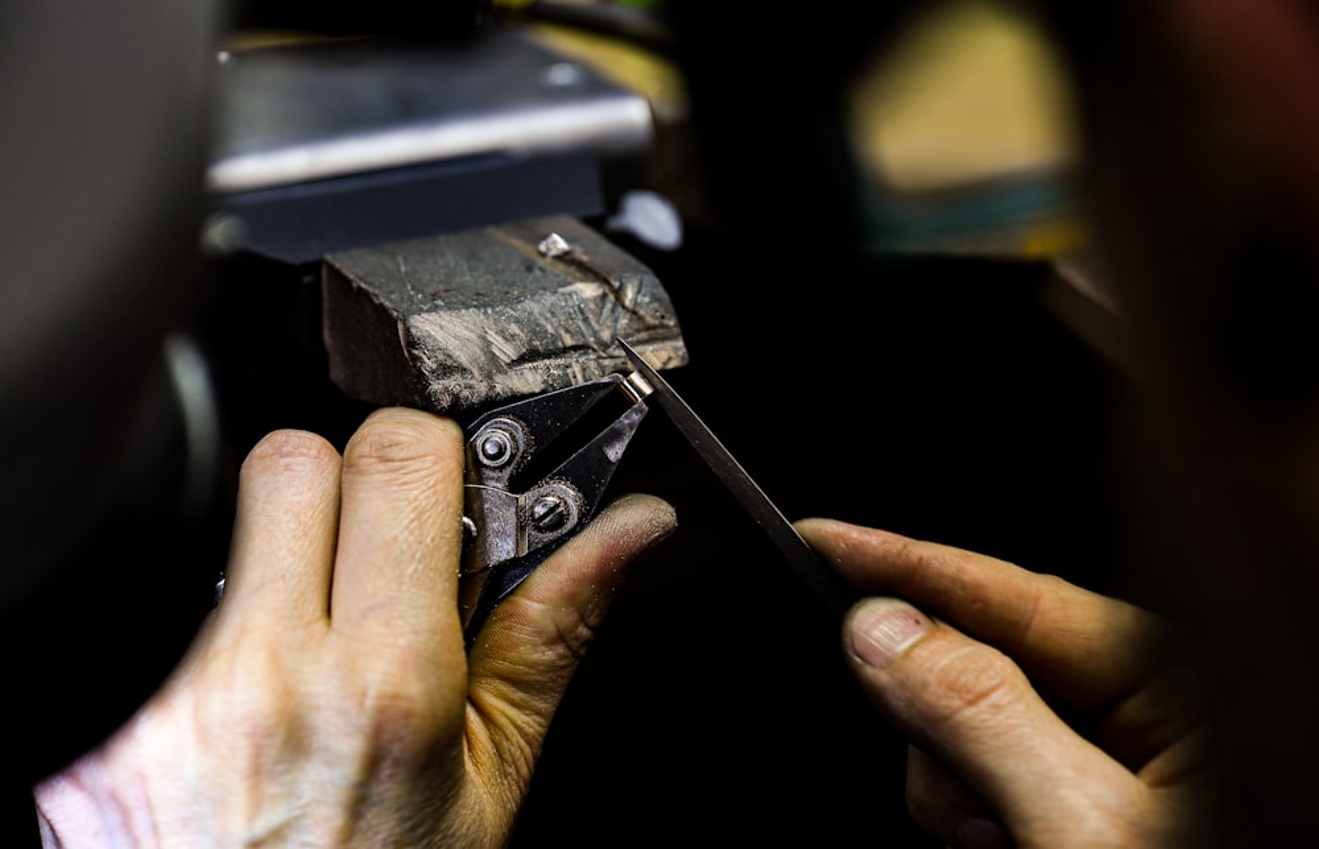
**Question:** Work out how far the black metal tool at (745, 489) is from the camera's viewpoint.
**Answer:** 9.2 inches

